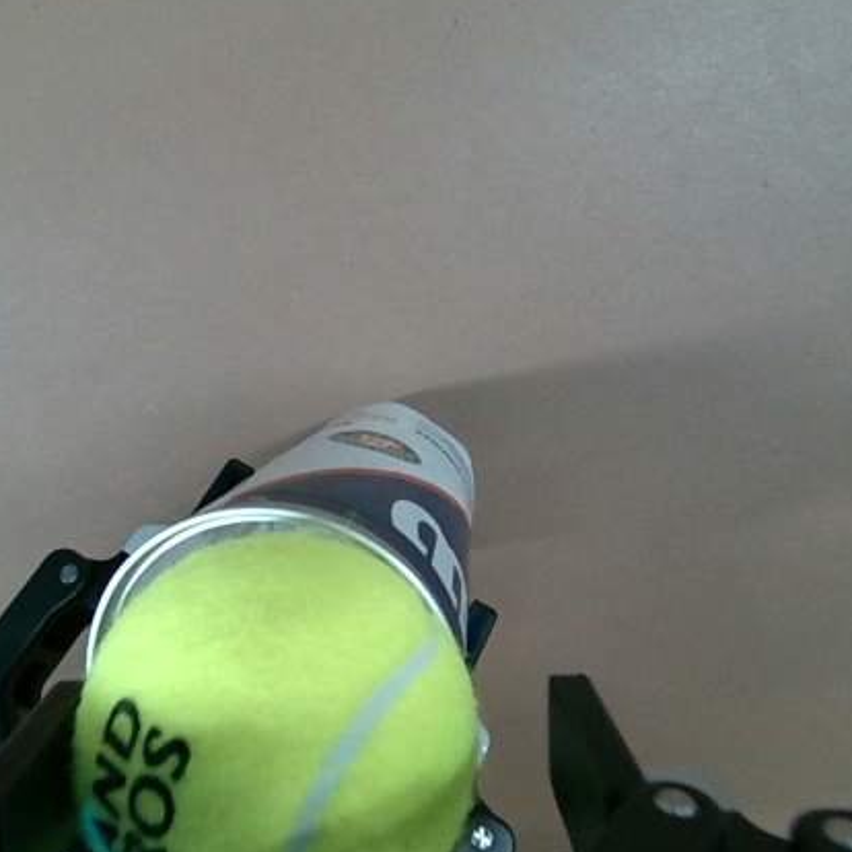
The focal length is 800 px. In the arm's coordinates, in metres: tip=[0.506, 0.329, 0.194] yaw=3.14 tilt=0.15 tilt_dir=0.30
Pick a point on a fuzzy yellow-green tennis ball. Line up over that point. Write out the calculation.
Fuzzy yellow-green tennis ball: pixel (278, 715)
Spot straight below the gripper: (324, 694)
Offset right in the picture: about 0.002 m
Offset up in the picture: about 0.020 m (measured parallel to the ground, though from here the point appears below the landing spot)
Picture right, in the arm's axes = (cos(yaw), sin(yaw)) = (cos(3.14), sin(3.14)) = (-1.000, 0.002)
Picture up, in the arm's axes = (-sin(yaw), cos(yaw)) = (-0.002, -1.000)
Move = offset right * picture right + offset up * picture up = 0.002 * (-1.000, 0.002) + 0.020 * (-0.002, -1.000) = (-0.002, -0.020) m
Goal = tip + move = (0.506, 0.329) + (-0.002, -0.020) = (0.504, 0.309) m
Length of the move = sqrt((-0.002)^2 + (-0.020)^2) = 0.02010 m
Lined up before moving (within 0.02 m)? 0.02010 >= 0.02, so no
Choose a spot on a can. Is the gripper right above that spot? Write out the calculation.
Can: pixel (379, 482)
Spot straight below the gripper: (324, 694)
Offset right in the picture: about 0.009 m
Offset up in the picture: about 0.039 m
Picture right, in the arm's axes = (cos(yaw), sin(yaw)) = (cos(3.14), sin(3.14)) = (-1.000, 0.002)
Picture up, in the arm's axes = (-sin(yaw), cos(yaw)) = (-0.002, -1.000)
Move = offset right * picture right + offset up * picture up = 0.009 * (-1.000, 0.002) + 0.039 * (-0.002, -1.000) = (-0.009, -0.039) m
Goal = tip + move = (0.506, 0.329) + (-0.009, -0.039) = (0.497, 0.290) m
Length of the move = sqrt((-0.009)^2 + (-0.039)^2) = 0.040 m
Lined up (within 0.02 m)? 0.040 >= 0.02, so no
